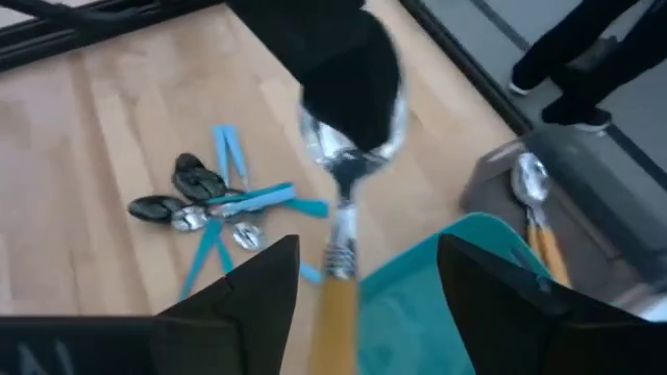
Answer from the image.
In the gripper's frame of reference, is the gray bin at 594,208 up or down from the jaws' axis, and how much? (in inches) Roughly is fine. 5 in down.
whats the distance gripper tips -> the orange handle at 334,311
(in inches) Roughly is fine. Approximately 1 in.
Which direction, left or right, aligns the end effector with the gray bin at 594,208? Right.
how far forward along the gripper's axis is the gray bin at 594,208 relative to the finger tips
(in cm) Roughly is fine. Approximately 29 cm.
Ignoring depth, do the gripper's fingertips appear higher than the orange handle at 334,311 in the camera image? Yes.
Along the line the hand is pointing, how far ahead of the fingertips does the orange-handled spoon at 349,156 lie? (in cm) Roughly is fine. Approximately 3 cm.
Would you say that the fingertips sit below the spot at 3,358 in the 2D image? No.
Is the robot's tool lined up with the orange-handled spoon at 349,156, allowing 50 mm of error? Yes.
